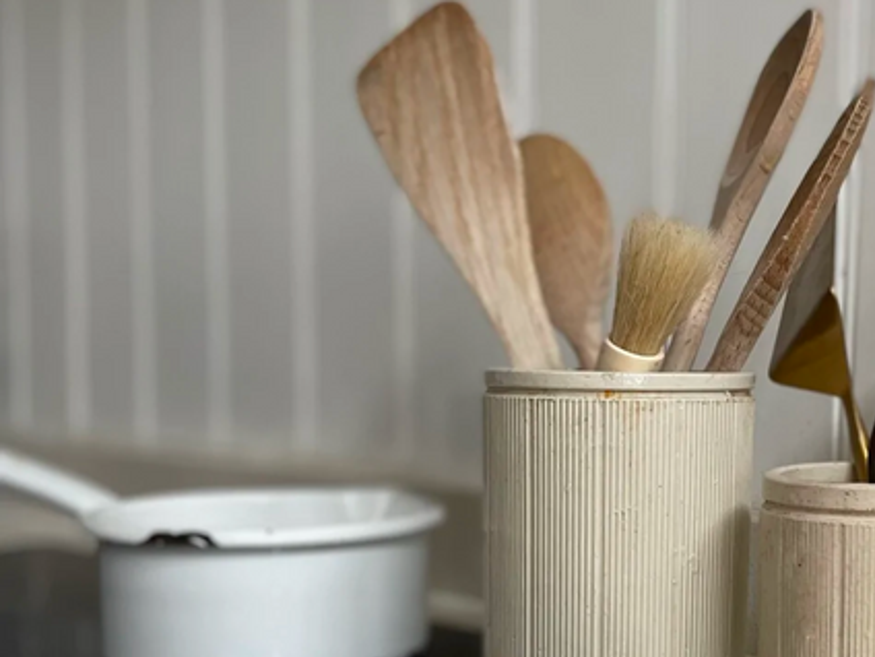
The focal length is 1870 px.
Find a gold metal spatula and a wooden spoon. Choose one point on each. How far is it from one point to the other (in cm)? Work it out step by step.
Gold metal spatula: at (818, 341), depth ≈ 71.2 cm
Wooden spoon: at (754, 164), depth ≈ 73.8 cm
Offset in the image plane ≈ 7.4 cm
Depth offset = 73.8 - 71.2 = 2.6 cm
Distance = sqrt(offset in the image plane^2 + depth offset^2) = sqrt(7.4^2 + 2.6^2) = 7.8 cm
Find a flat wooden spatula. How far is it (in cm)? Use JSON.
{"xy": [793, 236], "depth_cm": 69.6}
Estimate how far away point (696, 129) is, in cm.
92.0
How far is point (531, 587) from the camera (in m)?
0.723
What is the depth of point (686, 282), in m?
0.708
